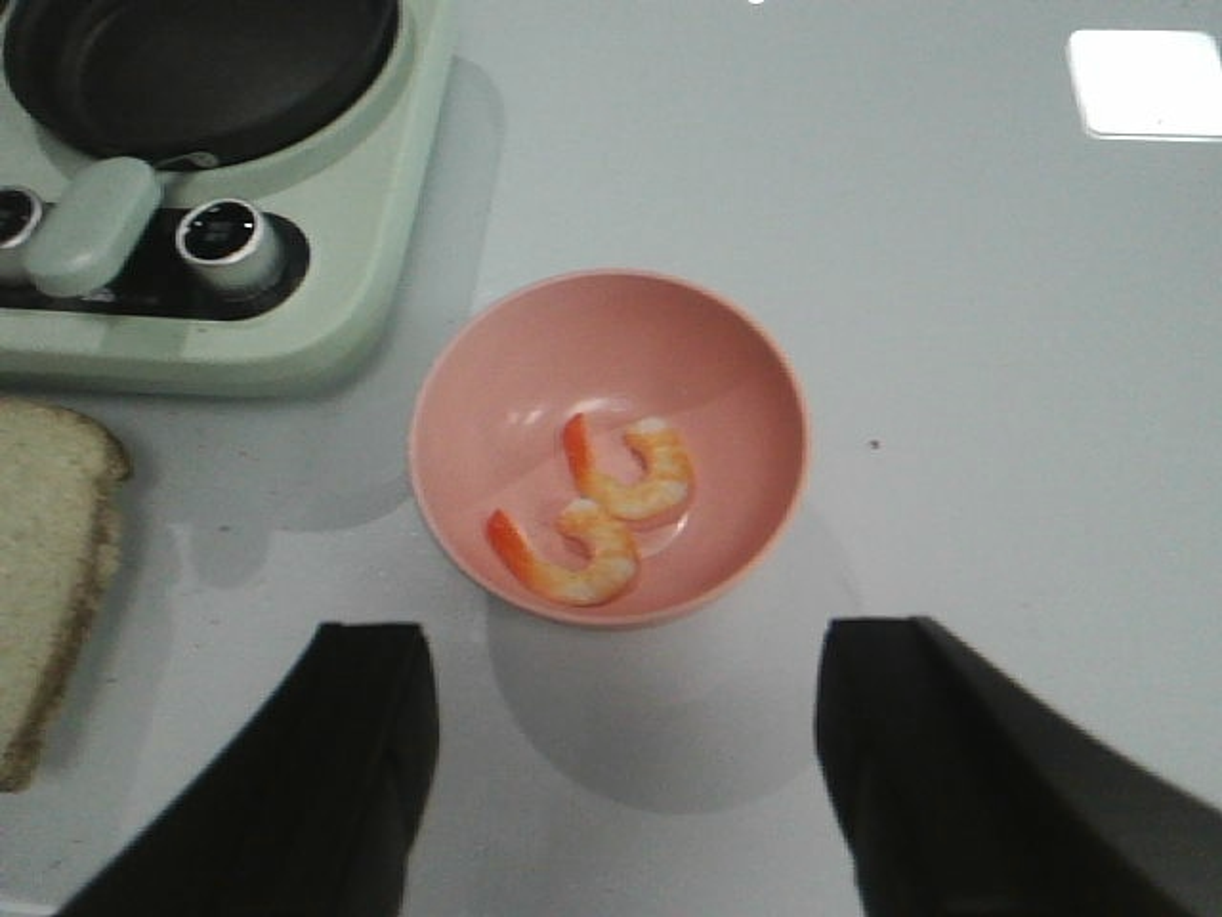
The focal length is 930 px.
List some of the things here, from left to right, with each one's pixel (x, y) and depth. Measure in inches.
bread slice: [62, 470], 13.7 in
black pan: [165, 83], 16.1 in
light green stove: [277, 272], 13.6 in
orange shrimp: [611, 566], 13.1 in
pink bowl: [617, 346], 14.1 in
orange shrimp: [665, 484], 13.7 in
white square: [1167, 85], 17.7 in

